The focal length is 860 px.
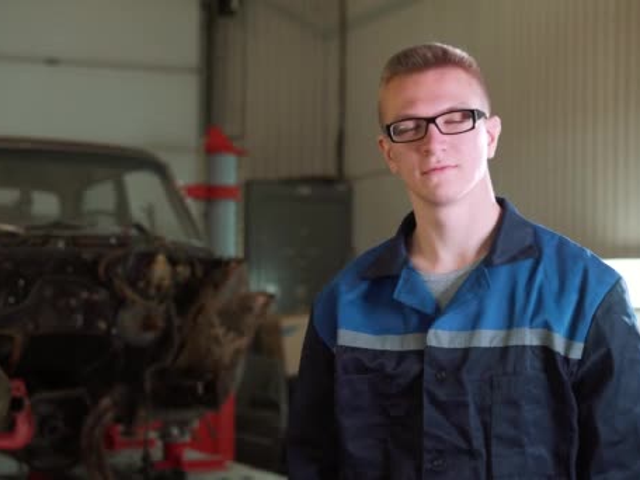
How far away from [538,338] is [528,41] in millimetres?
2331

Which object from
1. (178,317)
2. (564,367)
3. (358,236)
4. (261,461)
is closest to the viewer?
(564,367)

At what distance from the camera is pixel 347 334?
1.51 metres

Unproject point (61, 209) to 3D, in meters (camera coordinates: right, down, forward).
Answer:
(-1.28, -0.15, 4.26)

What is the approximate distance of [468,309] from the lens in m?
1.40

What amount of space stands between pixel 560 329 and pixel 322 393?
48 cm

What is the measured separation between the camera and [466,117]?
56.8 inches

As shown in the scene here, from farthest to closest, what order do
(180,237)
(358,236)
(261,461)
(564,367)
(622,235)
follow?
(358,236)
(261,461)
(180,237)
(622,235)
(564,367)

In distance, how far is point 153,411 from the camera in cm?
375

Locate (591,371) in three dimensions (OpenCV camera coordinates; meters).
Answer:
(0.42, 0.20, 1.33)

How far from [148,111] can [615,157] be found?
6099 millimetres

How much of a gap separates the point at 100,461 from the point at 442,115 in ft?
8.58

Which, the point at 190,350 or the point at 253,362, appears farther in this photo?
the point at 253,362

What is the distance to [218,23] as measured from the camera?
913 centimetres

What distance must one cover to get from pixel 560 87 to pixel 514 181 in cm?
55

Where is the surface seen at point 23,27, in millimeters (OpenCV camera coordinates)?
(-2865, -2052, 8337)

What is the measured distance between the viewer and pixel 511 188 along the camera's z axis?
3193 millimetres

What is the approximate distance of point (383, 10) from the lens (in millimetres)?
5175

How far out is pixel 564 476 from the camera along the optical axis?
4.41ft

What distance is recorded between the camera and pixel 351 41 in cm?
645

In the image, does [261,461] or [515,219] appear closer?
[515,219]

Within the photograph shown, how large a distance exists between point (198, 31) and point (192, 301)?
5.66 metres

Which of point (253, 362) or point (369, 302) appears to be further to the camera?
point (253, 362)
